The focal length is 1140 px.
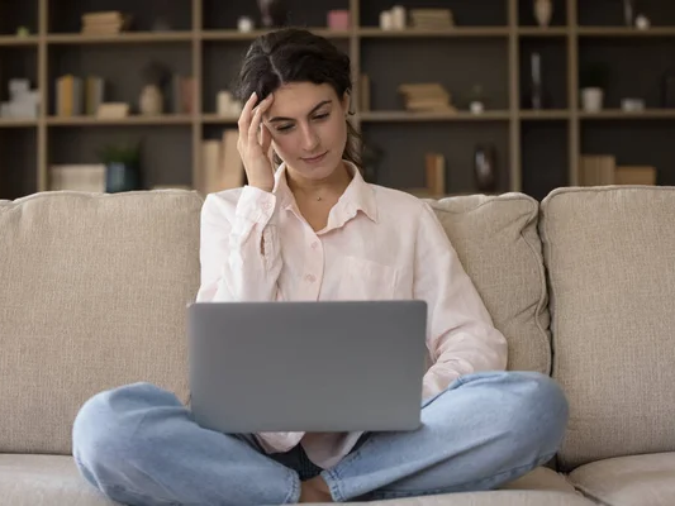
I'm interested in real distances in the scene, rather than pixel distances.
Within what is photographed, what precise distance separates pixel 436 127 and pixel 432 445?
377cm

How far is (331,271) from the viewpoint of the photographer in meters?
2.05

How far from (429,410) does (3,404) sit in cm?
80

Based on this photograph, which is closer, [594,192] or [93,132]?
[594,192]

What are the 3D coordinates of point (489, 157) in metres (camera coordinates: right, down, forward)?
(0.69, -0.43, 5.16)

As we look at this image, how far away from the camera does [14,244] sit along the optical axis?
2.15 metres

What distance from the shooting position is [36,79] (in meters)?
5.37

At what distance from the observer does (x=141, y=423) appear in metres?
1.59

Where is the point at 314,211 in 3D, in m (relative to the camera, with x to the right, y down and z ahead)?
(-0.04, -0.08, 2.22)

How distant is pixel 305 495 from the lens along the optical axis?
1703 mm

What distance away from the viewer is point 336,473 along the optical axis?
67.5 inches

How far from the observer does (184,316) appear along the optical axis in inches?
82.1

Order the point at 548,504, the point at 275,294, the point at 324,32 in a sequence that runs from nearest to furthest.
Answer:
1. the point at 548,504
2. the point at 275,294
3. the point at 324,32

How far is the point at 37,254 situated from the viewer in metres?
2.14

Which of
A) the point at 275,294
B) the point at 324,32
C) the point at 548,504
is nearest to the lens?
the point at 548,504

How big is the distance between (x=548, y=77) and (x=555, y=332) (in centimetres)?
335

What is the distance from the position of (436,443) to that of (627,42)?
4008mm

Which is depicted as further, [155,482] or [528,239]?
[528,239]

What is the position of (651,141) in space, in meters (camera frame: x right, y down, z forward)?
(1.46, -0.52, 5.29)

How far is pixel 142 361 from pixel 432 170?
131 inches

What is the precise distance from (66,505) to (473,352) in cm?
74

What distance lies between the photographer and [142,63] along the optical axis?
5.38 metres

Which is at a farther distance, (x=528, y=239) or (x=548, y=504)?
(x=528, y=239)
